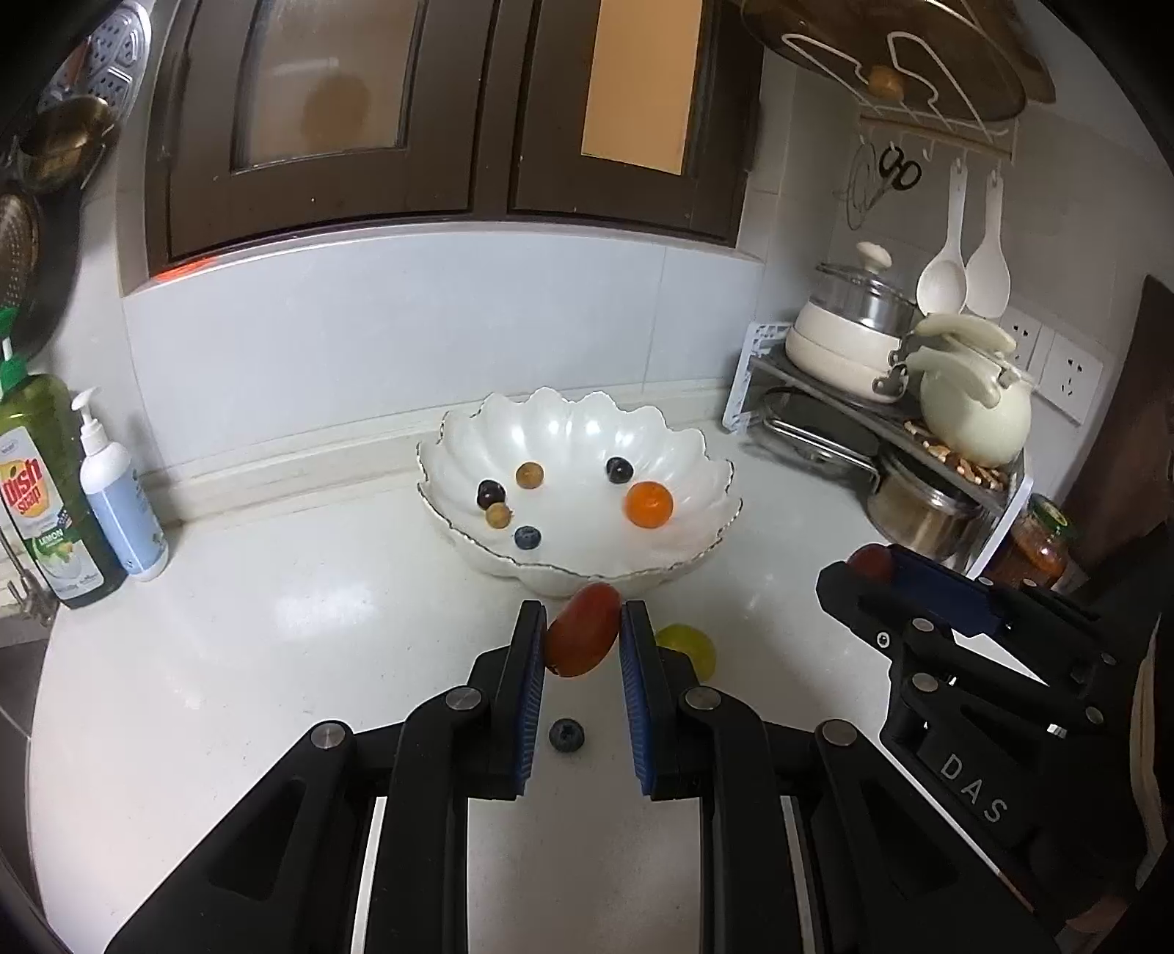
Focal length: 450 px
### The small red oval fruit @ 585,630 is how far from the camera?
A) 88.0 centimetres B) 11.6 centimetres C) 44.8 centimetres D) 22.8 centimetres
B) 11.6 centimetres

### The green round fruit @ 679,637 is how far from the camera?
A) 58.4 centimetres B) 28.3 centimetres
B) 28.3 centimetres

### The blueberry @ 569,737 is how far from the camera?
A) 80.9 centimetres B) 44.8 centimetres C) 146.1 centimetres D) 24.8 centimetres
D) 24.8 centimetres

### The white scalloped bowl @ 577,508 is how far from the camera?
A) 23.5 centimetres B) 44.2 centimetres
B) 44.2 centimetres

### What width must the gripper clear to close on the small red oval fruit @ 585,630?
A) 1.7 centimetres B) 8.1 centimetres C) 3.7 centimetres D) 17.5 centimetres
A) 1.7 centimetres

